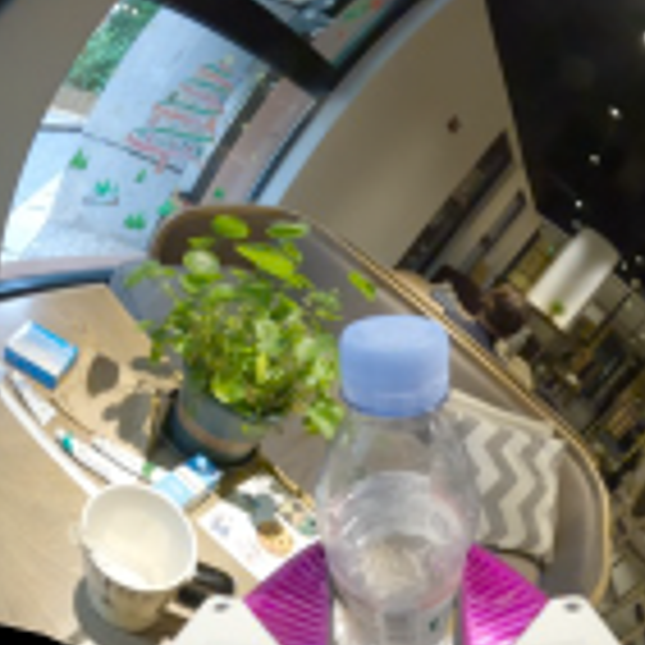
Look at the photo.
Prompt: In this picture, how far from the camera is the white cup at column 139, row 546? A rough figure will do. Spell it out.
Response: twenty-six centimetres

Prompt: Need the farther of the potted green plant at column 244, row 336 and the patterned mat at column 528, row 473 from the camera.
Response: the patterned mat

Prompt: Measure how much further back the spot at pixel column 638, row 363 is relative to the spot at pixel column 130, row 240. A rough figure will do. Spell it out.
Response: three hundred twenty-one centimetres

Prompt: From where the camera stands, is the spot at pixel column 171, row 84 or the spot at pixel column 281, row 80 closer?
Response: the spot at pixel column 171, row 84

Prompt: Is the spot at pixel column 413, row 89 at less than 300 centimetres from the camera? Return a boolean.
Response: true

